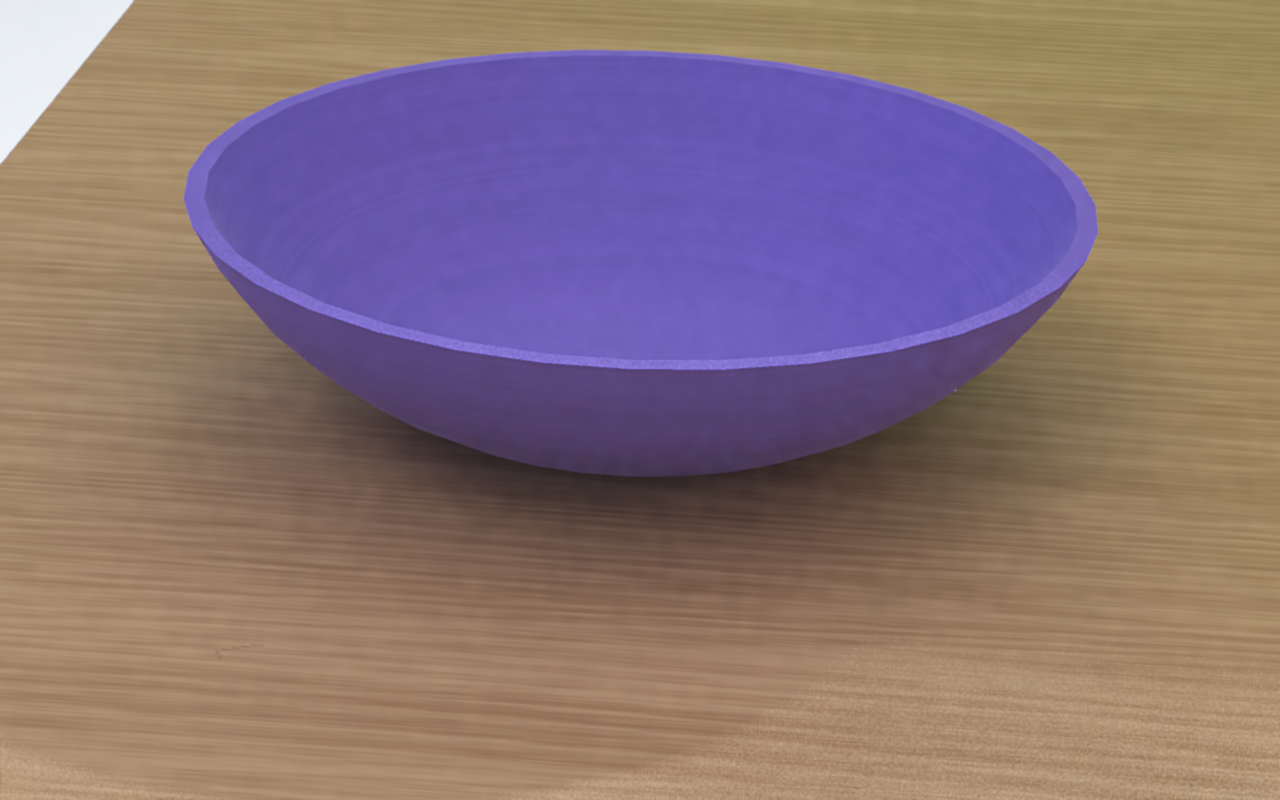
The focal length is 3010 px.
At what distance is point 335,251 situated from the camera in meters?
0.477

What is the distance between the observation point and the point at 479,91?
506mm

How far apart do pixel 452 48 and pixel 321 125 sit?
138mm

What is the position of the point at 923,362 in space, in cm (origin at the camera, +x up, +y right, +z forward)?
(0.5, 3.8, 40.6)

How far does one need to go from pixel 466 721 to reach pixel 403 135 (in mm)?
152

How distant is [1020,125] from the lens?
1.930 feet

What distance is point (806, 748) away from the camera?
369 mm

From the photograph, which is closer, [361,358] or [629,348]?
[361,358]

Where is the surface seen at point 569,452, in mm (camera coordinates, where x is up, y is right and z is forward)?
(-7, -10, 413)

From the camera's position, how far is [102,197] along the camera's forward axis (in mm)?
535

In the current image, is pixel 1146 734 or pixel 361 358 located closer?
pixel 1146 734

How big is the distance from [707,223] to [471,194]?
0.040 metres

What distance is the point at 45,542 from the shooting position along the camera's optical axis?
41.3 cm

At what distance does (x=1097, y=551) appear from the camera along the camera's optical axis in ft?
1.380

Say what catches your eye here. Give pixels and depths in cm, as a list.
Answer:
- bowl (639,251): 50.2 cm

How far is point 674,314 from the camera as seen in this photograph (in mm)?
484

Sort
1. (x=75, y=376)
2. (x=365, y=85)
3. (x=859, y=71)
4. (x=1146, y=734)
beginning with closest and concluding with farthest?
(x=1146, y=734), (x=75, y=376), (x=365, y=85), (x=859, y=71)

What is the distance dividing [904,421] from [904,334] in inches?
0.72
